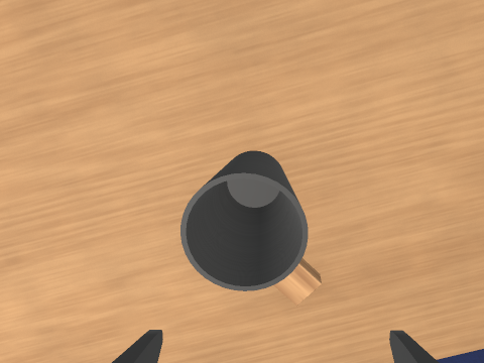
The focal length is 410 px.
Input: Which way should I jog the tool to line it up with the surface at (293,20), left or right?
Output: From what I can see, right.
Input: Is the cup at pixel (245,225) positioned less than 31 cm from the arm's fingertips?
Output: yes
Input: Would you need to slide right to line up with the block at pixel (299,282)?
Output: yes
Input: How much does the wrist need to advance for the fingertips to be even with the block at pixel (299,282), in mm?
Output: Estimated 160 mm.
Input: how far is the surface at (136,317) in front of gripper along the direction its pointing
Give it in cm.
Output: The surface at (136,317) is 17.6 cm ahead.
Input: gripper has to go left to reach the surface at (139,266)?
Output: yes
